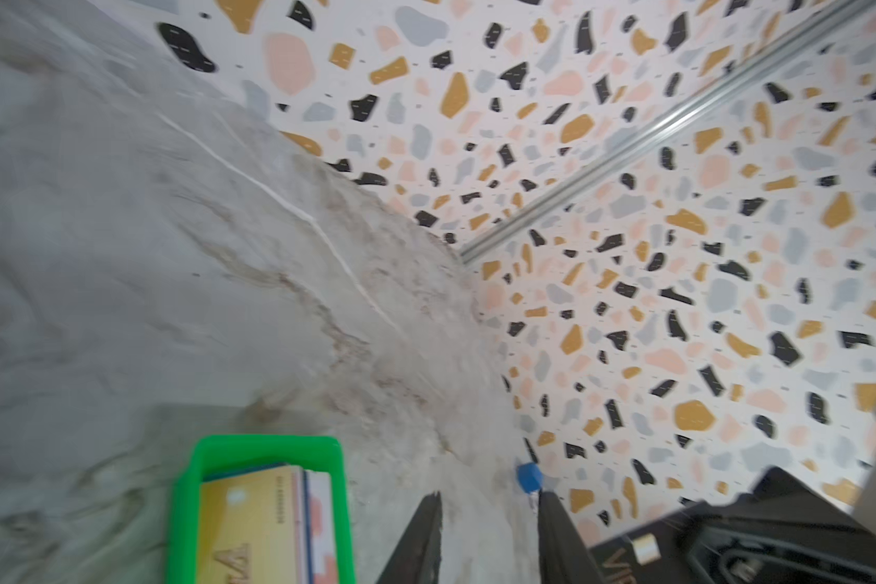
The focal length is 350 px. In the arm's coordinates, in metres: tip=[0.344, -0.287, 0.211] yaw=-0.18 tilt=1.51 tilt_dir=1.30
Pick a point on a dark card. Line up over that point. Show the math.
Dark card: at (623, 573)
Where the gripper would land: below the picture
Offset right in the picture ≈ 0.077 m
Offset up in the picture ≈ 0.010 m
Picture right, in the arm's axes = (cos(yaw), sin(yaw)) = (cos(-0.18), sin(-0.18)) = (0.984, -0.179)
Picture up, in the arm's axes = (-sin(yaw), cos(yaw)) = (0.179, 0.984)
Move = offset right × picture right + offset up × picture up = 0.077 × (0.984, -0.179) + 0.010 × (0.179, 0.984) = (0.078, -0.004) m
Goal = tip + move = (0.344, -0.287) + (0.078, -0.004) = (0.422, -0.291) m
Length of the move = √(0.078² + (-0.004)²) = 0.078 m
Lined up before the move (within 0.02 m)? 0.078 ≥ 0.02, so no
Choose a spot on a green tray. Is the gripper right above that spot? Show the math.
Green tray: at (264, 443)
Where the gripper would land: below the picture
Offset right in the picture ≈ -0.006 m
Offset up in the picture ≈ 0.087 m
Picture right, in the arm's axes = (cos(yaw), sin(yaw)) = (cos(-0.18), sin(-0.18)) = (0.984, -0.179)
Picture up, in the arm's axes = (-sin(yaw), cos(yaw)) = (0.179, 0.984)
Move = offset right × picture right + offset up × picture up = -0.006 × (0.984, -0.179) + 0.087 × (0.179, 0.984) = (0.010, 0.087) m
Goal = tip + move = (0.344, -0.287) + (0.010, 0.087) = (0.354, -0.200) m
Length of the move = √(0.010² + 0.087²) = 0.088 m
Lined up (within 0.02 m)? 0.088 ≥ 0.02, so no
